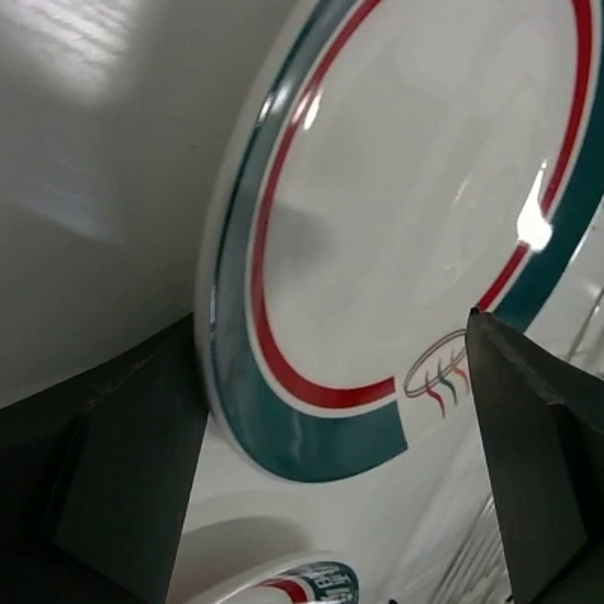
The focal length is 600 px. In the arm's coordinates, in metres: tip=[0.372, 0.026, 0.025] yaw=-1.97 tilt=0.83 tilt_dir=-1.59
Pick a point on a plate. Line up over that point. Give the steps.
Plate: pixel (427, 141)
Spot straight below the gripper: (284, 287)
Gap right in the picture ~ 0.056 m
Gap up in the picture ~ 0.025 m
Picture right, in the arm's axes = (cos(yaw), sin(yaw)) = (cos(-1.97), sin(-1.97)) = (-0.389, -0.921)
Picture up, in the arm's axes = (-sin(yaw), cos(yaw)) = (0.921, -0.389)
Move = gap right * picture right + gap up * picture up = 0.056 * (-0.389, -0.921) + 0.025 * (0.921, -0.389) = (0.001, -0.061) m
Goal = tip + move = (0.372, 0.026) + (0.001, -0.061) = (0.373, -0.035) m
Distance to move = sqrt(0.001**2 + (-0.061)**2) = 0.061 m
Lined up before the move (within 0.02 m)? 0.061 >= 0.02, so no
